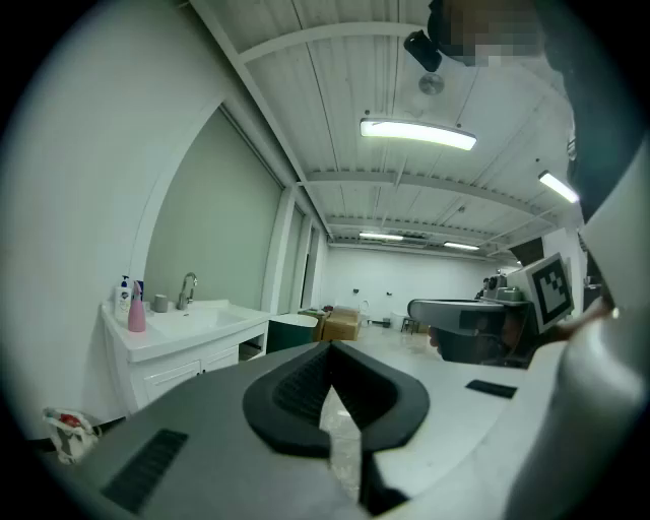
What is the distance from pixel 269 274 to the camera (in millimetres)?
2114

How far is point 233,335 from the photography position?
2.472 ft

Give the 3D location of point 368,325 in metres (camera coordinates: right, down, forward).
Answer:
(1.219, 1.895, 4.237)

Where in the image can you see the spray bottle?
(136, 314)

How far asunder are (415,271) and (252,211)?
487.2 centimetres

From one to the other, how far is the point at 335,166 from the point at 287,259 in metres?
1.830

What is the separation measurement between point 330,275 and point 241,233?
361.8 centimetres

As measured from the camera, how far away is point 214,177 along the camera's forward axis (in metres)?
1.119

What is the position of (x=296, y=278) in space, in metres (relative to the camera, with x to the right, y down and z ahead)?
(-0.618, 0.354, 3.043)

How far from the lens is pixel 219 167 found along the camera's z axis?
1148 millimetres

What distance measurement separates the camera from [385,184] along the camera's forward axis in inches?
88.51

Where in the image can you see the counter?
(174, 339)

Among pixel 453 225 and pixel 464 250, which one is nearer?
pixel 453 225

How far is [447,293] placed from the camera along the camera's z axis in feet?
14.072

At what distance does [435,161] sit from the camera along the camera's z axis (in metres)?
1.725

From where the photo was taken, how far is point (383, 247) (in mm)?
4734

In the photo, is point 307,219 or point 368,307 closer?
point 307,219

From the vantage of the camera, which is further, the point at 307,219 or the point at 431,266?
the point at 431,266

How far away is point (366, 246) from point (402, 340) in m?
2.940
